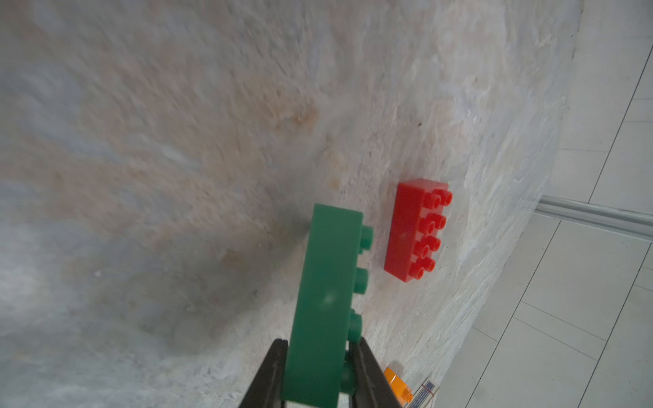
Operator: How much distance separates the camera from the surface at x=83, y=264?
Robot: 6.7 cm.
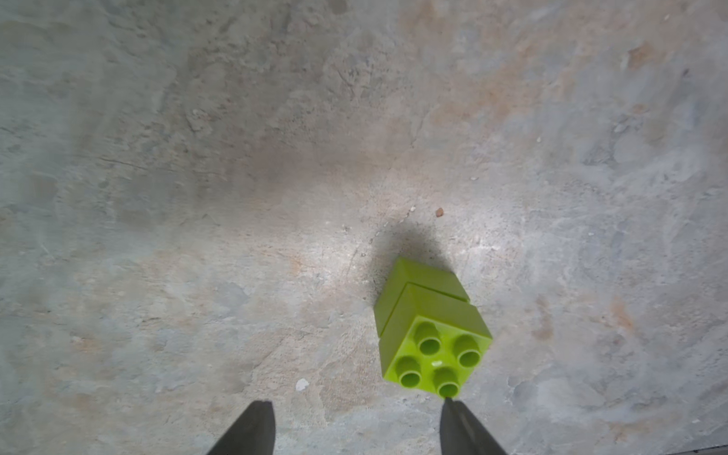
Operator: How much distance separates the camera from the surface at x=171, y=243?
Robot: 12.7 cm.
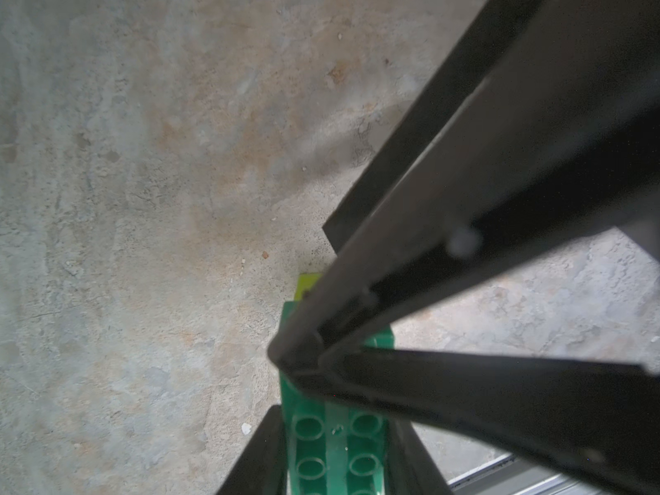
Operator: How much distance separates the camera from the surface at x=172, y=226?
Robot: 13.6 cm.
